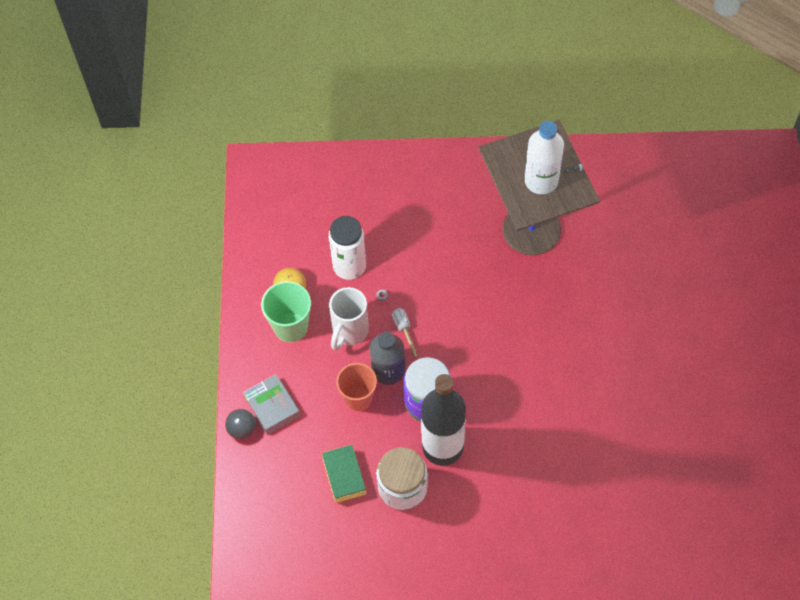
The depth of the surface at (297, 415) is 2.7 m.
Along the camera's viewing axis, the jar at (347, 247) is 2.7 m out.
The straight-line distance between the mug at (348, 317) and the bottle at (443, 423) is 0.4 m.
The scene depth at the surface at (205, 414) is 3.5 m.
The surface at (334, 476) and the jar at (347, 247) are 0.4 m apart.
